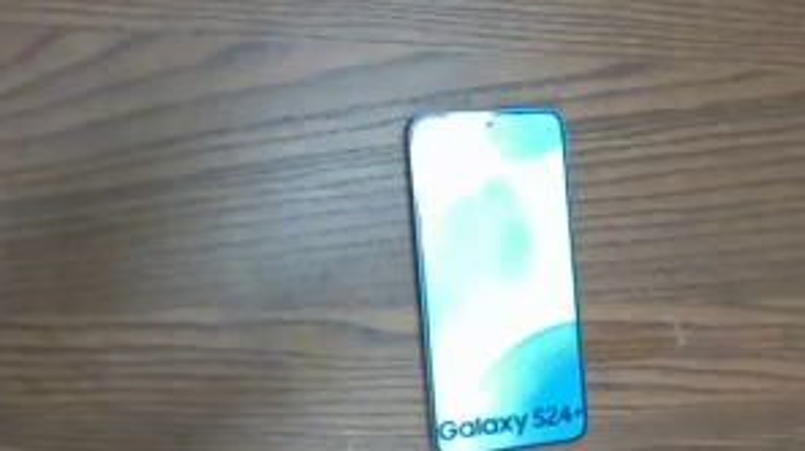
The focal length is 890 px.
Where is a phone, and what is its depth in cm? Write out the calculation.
Position in the image: (501, 335)
Edge pixels: (483, 112), (511, 450)
Apparent span = √((511 − 483)² + (450 − 112)²) = 339 px
Physical span ≈ 15.7 cm
Depth = focal length × physical span ÷ apparent span = 890 × 15.7 ÷ 339 = 41.2 cm
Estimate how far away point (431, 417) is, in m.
0.407
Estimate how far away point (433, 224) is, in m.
0.403
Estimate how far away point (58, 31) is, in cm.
37.0
